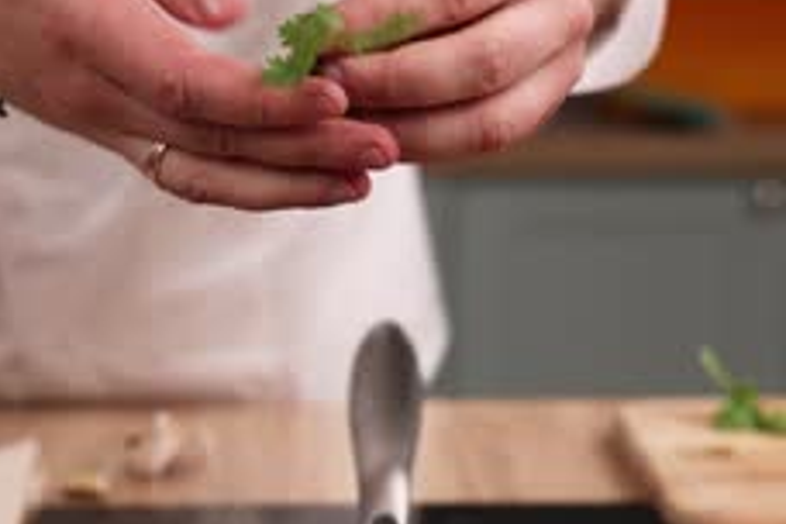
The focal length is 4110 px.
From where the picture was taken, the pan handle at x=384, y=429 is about 144 cm away.
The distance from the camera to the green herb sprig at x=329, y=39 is 124 cm.
